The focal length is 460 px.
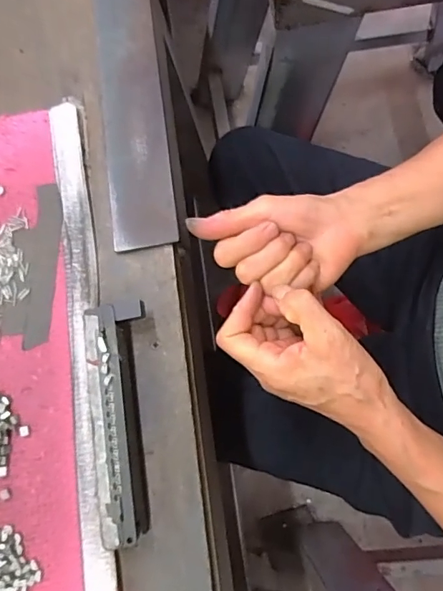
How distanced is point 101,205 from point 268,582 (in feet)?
2.85

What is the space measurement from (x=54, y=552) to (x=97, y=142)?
0.967 feet

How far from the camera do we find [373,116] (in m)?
1.08

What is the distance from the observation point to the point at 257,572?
950 mm

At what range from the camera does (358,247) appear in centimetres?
34.7

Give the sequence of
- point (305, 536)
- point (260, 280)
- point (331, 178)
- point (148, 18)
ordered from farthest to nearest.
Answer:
point (305, 536)
point (331, 178)
point (148, 18)
point (260, 280)

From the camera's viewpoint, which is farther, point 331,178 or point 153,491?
point 331,178

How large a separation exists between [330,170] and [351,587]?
0.62m

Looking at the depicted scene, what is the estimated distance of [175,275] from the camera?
1.176 ft

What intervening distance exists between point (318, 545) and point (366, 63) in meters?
1.07

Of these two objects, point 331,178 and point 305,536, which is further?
point 305,536

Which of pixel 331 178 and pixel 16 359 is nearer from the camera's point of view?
pixel 16 359

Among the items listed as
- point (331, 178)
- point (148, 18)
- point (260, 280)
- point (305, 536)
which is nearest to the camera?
point (260, 280)

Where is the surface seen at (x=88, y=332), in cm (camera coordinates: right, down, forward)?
(-8.6, 2.3, 32.6)

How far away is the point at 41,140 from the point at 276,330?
23.8 centimetres

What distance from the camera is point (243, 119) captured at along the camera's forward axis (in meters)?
1.14

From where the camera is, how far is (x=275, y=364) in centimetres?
29.9

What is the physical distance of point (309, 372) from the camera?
295 mm

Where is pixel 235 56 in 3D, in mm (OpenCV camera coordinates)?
(35, -520, 962)

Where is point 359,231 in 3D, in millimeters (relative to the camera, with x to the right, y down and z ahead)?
(109, -51, 345)

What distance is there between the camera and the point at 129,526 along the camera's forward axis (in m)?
0.30

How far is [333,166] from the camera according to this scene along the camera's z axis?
0.56m

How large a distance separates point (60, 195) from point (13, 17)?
0.18 metres
